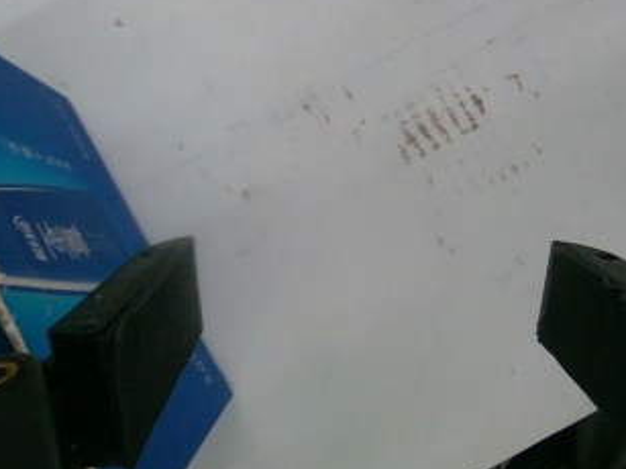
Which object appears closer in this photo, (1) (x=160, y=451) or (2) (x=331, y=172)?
(1) (x=160, y=451)

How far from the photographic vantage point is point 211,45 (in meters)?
0.322

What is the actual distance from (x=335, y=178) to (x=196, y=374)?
6.33 inches

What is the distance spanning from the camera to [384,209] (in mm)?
319

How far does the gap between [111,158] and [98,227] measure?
8.7 cm

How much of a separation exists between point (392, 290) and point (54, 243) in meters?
0.212

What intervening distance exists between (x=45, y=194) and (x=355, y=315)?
0.205 m

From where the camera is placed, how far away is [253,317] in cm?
31.9

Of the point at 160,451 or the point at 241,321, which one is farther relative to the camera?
the point at 241,321

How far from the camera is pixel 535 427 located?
0.316m

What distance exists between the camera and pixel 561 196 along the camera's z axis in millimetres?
317

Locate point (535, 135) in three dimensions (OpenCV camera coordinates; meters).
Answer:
(0.163, -0.072, 0.318)

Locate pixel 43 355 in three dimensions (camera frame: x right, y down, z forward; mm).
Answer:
(-97, 44, 162)

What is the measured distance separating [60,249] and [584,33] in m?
0.371

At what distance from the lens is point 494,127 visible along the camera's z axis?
0.319 m

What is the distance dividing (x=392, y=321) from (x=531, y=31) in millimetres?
236

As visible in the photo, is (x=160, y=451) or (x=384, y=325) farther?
(x=384, y=325)

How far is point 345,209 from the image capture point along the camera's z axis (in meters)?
0.319

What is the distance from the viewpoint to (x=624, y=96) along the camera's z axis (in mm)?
318

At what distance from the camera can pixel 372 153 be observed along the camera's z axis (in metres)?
0.319

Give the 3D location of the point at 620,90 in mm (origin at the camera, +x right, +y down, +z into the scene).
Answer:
(228, -106, 318)
